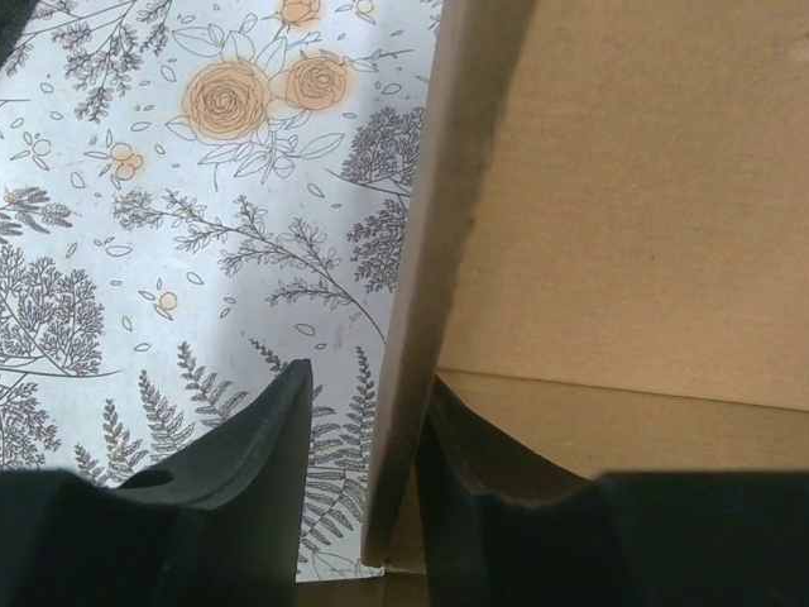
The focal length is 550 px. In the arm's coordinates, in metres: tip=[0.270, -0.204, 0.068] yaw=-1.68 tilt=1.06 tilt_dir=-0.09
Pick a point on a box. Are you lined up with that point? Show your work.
Box: at (650, 296)
Where the gripper would land if lowered straight down: (373, 388)
Error right in the image ≈ 0.077 m
Error up in the image ≈ 0.021 m
Image right, in the arm's axes = (cos(yaw), sin(yaw)) = (cos(-1.68), sin(-1.68)) = (-0.109, -0.994)
Image up, in the arm's axes = (-sin(yaw), cos(yaw)) = (0.994, -0.109)
Move = error right × image right + error up × image up = 0.077 × (-0.109, -0.994) + 0.021 × (0.994, -0.109) = (0.012, -0.079) m
New position = tip + move = (0.270, -0.204) + (0.012, -0.079) = (0.282, -0.283) m
Length of the move = √(0.012² + (-0.079)²) = 0.080 m
Lined up (within 0.02 m)? 0.080 ≥ 0.02, so no
